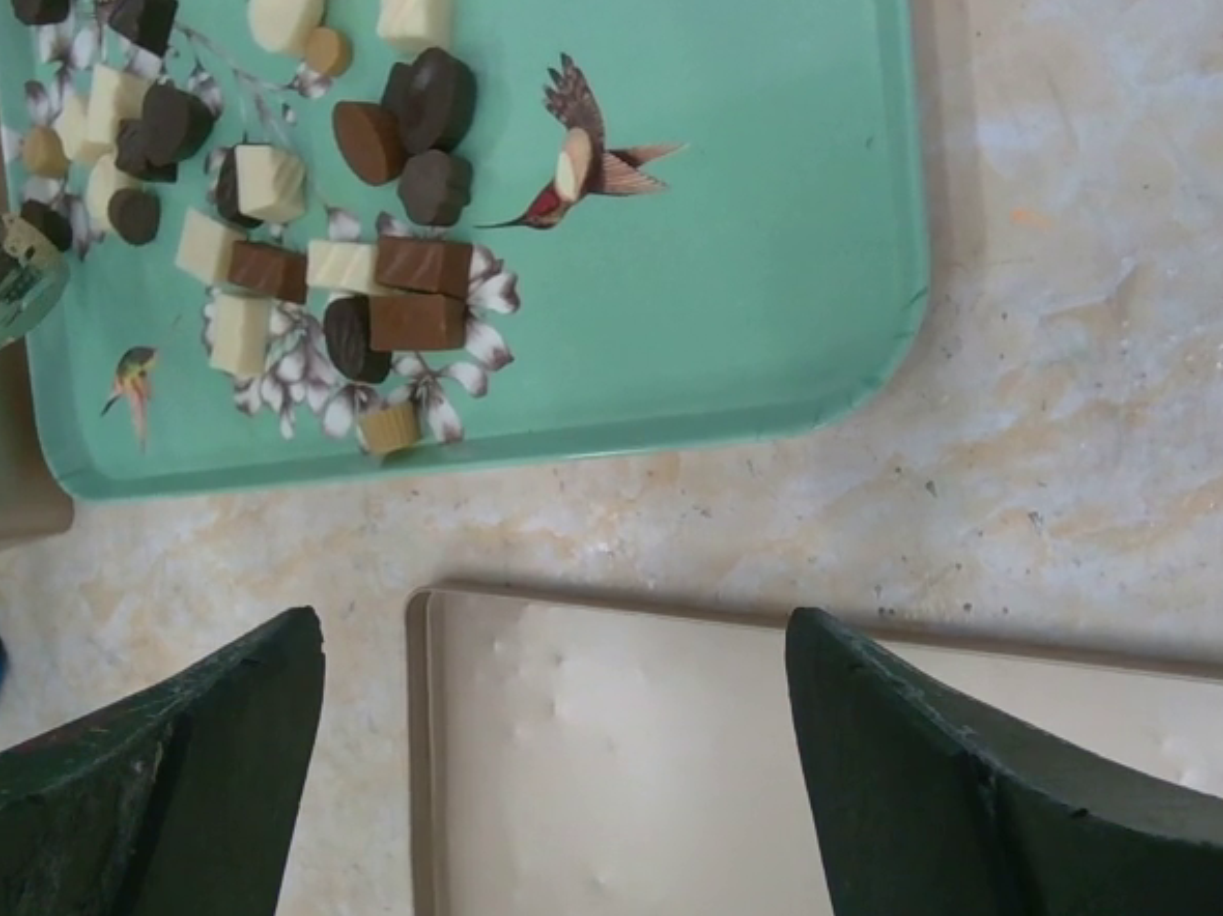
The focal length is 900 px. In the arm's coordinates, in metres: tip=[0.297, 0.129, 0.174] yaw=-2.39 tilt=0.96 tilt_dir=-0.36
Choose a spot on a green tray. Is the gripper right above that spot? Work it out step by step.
Green tray: at (697, 318)
Spot straight below the gripper: (825, 546)
Offset right in the image ≈ -0.042 m
Offset up in the image ≈ 0.074 m
Image right, in the arm's axes = (cos(yaw), sin(yaw)) = (cos(-2.39), sin(-2.39)) = (-0.731, -0.683)
Image up, in the arm's axes = (-sin(yaw), cos(yaw)) = (0.683, -0.731)
Move = offset right * image right + offset up * image up = -0.042 * (-0.731, -0.683) + 0.074 * (0.683, -0.731) = (0.081, -0.025) m
Goal = tip + move = (0.297, 0.129) + (0.081, -0.025) = (0.378, 0.104) m
Length of the move = sqrt(0.081^2 + (-0.025)^2) = 0.085 m
Lined up (within 0.02 m)? 0.085 >= 0.02, so no
